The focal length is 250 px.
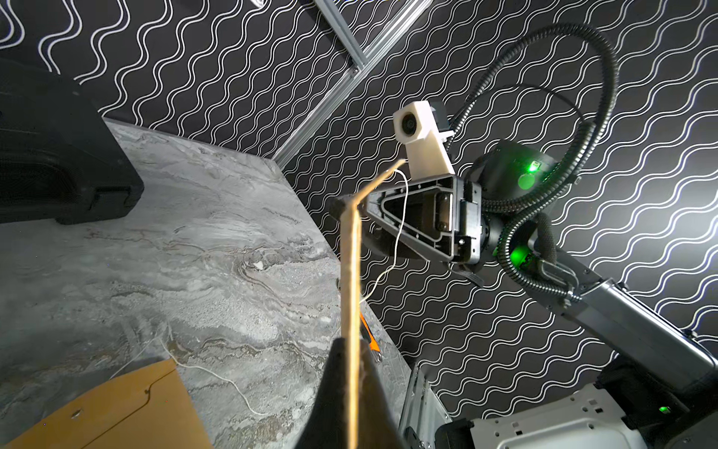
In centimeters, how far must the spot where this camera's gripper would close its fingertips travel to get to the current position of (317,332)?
43.0

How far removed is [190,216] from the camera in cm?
42.0

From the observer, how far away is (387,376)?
0.574 m

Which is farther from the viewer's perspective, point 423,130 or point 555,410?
point 555,410

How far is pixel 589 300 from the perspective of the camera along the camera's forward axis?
0.824 feet

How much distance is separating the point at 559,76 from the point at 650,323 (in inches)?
21.08

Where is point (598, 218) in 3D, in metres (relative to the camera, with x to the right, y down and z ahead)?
(0.526, 0.012, 0.538)

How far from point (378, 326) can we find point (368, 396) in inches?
25.86

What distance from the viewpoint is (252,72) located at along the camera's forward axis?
567 millimetres

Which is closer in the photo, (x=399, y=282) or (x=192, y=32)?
(x=192, y=32)

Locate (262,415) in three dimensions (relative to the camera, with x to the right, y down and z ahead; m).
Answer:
(-0.117, 0.243, 0.320)

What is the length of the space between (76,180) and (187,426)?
0.264m

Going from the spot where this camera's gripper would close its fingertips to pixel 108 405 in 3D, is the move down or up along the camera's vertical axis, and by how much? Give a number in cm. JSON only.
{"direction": "down", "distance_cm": 10.4}

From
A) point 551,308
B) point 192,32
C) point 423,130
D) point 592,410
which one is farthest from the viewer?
point 192,32

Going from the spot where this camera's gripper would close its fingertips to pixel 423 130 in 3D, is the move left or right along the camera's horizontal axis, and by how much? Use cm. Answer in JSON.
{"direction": "right", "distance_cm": 6.7}

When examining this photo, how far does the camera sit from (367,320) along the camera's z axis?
64.8 centimetres

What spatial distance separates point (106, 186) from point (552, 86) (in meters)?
0.824

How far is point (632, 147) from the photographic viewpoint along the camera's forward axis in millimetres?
516

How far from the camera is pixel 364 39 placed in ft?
2.276

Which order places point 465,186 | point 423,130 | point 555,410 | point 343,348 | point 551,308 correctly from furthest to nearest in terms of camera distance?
point 555,410 > point 551,308 > point 423,130 > point 465,186 > point 343,348

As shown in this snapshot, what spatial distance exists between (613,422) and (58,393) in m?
0.563

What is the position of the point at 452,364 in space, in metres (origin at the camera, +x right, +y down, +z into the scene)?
(0.259, 0.374, 0.657)

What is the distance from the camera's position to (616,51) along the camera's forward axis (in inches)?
20.76

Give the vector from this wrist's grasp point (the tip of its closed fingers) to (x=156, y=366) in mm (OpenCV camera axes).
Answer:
(-199, 95, 158)

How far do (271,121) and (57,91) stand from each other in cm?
44.4

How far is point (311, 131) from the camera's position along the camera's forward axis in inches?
32.32
